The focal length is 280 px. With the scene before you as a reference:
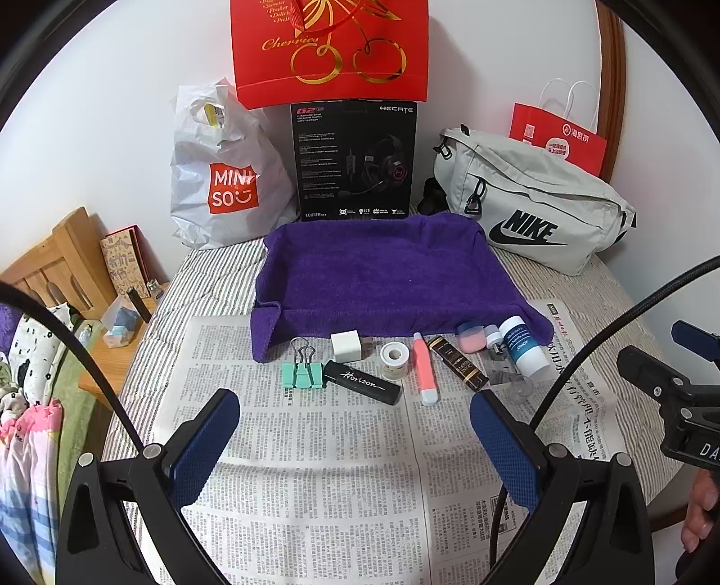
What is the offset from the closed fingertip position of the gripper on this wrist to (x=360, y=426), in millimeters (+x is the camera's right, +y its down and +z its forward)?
(5, 71, 113)

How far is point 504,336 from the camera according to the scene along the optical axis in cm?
29.3

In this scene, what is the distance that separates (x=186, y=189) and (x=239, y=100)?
178mm

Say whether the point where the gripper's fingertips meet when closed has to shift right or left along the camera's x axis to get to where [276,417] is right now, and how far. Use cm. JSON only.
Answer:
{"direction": "left", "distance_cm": 7.7}

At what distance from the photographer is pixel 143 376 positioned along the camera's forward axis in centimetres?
27.4

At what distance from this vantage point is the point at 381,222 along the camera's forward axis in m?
0.44

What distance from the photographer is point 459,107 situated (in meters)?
0.43

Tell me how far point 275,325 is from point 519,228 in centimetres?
40.9

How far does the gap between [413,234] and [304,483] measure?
389 mm

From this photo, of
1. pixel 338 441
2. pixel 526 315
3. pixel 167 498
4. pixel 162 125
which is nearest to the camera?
pixel 167 498

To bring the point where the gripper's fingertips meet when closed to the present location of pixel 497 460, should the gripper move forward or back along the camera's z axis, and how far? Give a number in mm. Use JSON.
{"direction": "back", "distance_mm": 53}

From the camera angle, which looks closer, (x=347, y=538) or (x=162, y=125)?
(x=347, y=538)

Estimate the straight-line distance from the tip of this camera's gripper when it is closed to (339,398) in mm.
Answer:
147

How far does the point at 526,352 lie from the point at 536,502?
9.95 inches

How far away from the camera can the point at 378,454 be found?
0.730ft

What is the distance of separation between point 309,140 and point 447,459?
19.12 inches

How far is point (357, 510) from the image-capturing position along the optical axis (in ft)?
0.60

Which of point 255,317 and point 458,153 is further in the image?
point 458,153

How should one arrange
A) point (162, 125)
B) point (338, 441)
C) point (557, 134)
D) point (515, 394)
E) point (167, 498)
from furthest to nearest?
1. point (162, 125)
2. point (557, 134)
3. point (515, 394)
4. point (338, 441)
5. point (167, 498)

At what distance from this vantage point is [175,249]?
632 millimetres

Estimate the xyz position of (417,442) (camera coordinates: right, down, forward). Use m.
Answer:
(0.057, 0.118, 0.230)

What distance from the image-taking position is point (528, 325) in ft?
0.98

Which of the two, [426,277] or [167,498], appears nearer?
[167,498]

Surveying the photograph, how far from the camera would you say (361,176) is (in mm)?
451

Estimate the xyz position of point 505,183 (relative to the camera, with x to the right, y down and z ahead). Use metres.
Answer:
(0.254, -0.220, 0.382)

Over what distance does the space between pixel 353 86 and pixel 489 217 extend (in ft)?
1.02

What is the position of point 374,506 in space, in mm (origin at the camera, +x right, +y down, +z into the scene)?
(16, 159, 187)
